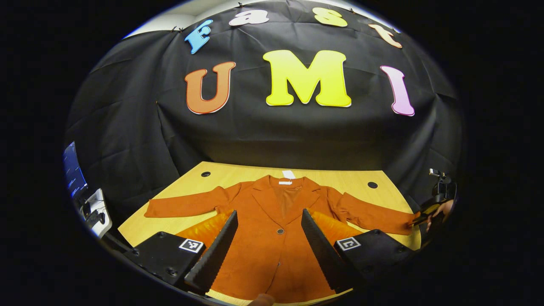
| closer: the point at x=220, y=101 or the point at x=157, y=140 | The point at x=220, y=101 |
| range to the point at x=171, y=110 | 61.9 centimeters |
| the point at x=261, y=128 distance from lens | 58.0 centimeters |
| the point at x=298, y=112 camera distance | 51.1 centimeters |
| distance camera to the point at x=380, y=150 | 48.8 centimeters |
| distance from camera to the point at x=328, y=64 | 38.8 centimeters |
